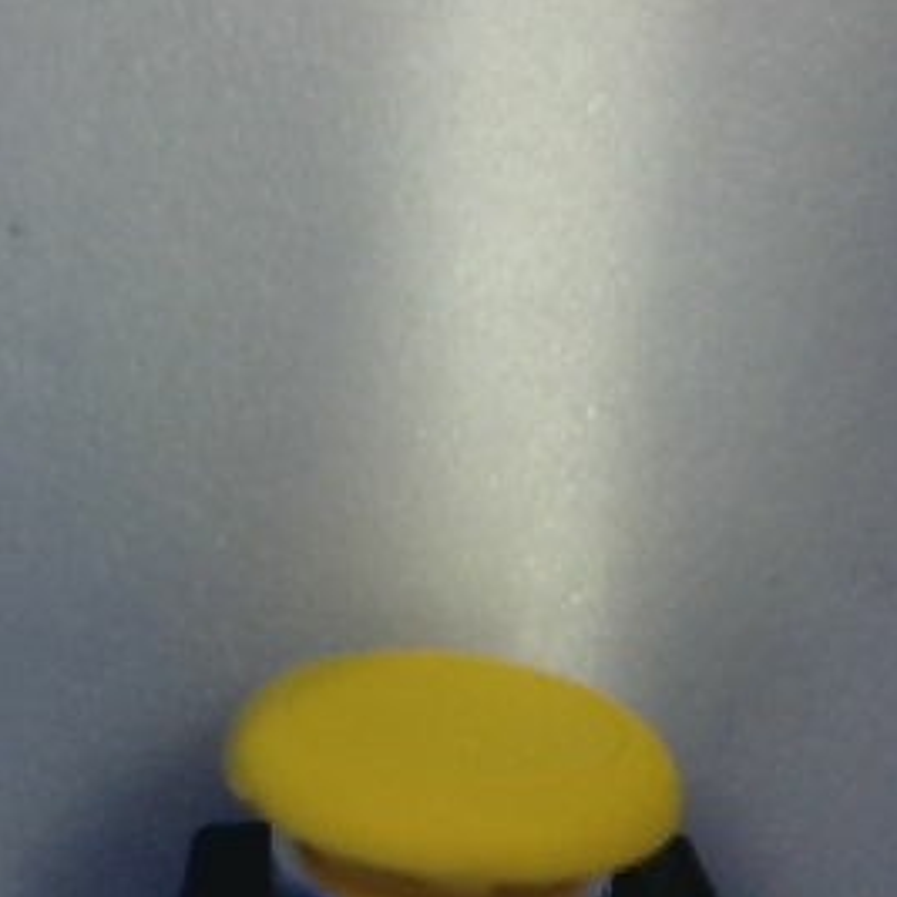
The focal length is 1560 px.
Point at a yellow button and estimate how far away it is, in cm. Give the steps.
Pixel: (458, 771)
Edges: (243, 712), (674, 831)
Size in the image = √((674 - 243)² + (831 - 712)²) = 447 px
Physical size ≈ 4.1 cm
Depth = focal length × physical size / size in the image = 1560 × 4.1 / 447 = 14.3 cm
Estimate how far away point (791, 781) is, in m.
0.161
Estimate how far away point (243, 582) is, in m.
0.156
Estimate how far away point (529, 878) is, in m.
0.131
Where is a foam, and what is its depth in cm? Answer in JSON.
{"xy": [643, 129], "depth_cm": 15.1}
